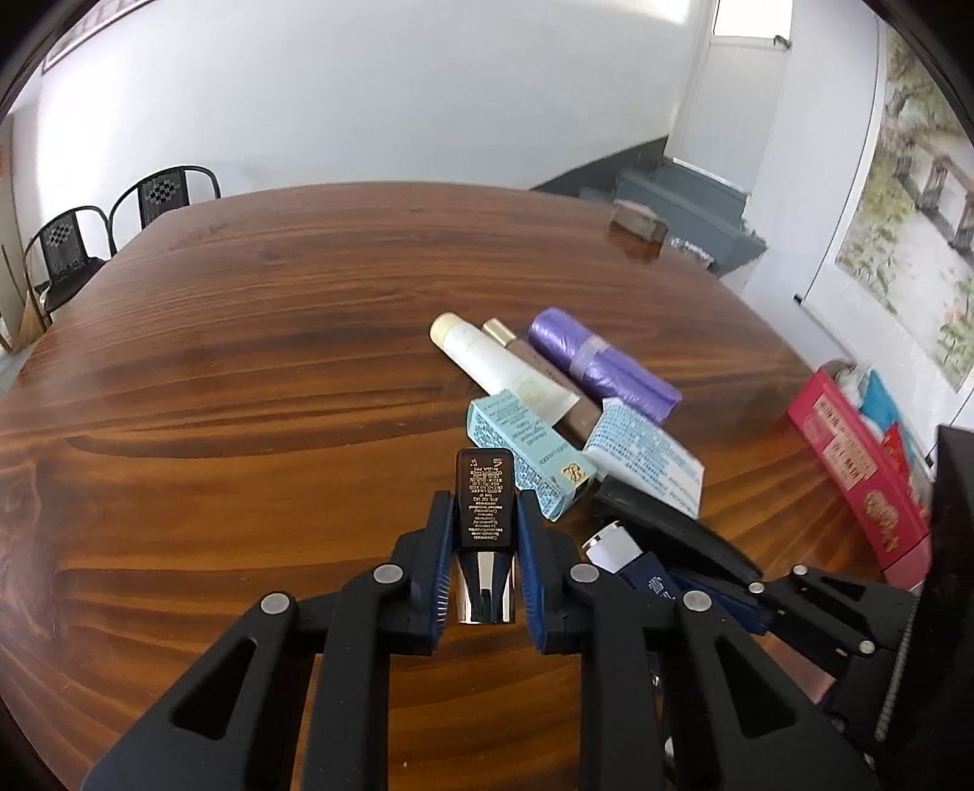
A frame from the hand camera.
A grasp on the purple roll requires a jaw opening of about 3.3 cm.
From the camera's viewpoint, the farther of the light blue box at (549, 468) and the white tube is the white tube.
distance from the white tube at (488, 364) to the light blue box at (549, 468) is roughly 7.9 cm
